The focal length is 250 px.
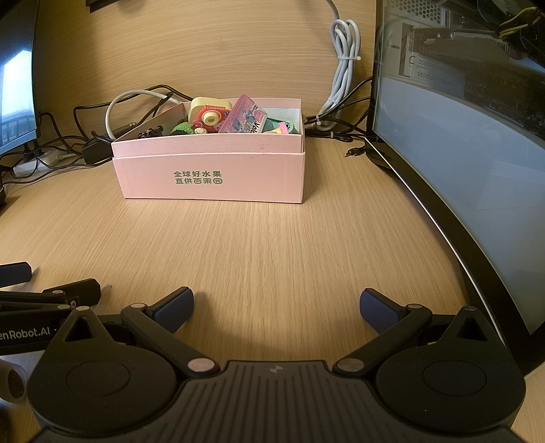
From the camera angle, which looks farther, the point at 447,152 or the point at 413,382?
the point at 447,152

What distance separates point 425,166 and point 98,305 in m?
0.291

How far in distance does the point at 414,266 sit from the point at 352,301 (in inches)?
2.53

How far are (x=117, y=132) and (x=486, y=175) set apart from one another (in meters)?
0.477

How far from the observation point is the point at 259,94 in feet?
1.207

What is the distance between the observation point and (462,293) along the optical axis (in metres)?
0.148

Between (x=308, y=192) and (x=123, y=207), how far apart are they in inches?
7.78

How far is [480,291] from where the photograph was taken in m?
0.119

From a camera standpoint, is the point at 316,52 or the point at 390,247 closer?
the point at 390,247

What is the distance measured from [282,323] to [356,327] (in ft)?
0.143

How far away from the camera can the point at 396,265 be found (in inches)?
6.87

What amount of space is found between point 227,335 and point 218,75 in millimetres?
379

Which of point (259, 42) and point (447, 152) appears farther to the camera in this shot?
point (259, 42)

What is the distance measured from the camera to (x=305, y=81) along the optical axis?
0.352 metres

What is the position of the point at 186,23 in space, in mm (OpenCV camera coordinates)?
(-140, -328, 283)

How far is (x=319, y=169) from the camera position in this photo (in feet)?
0.971

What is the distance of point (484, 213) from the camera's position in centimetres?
12.6

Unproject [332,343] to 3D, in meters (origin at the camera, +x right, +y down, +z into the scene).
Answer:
(0.032, 0.063, 0.129)

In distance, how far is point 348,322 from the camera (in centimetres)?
13.9

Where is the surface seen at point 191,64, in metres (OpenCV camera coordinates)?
(-0.134, -0.267, 0.331)

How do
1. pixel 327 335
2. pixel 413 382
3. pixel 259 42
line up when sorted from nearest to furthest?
pixel 413 382 < pixel 327 335 < pixel 259 42

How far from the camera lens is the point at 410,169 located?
0.218 metres

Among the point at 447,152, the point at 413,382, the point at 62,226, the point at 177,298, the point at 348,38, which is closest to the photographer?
the point at 413,382
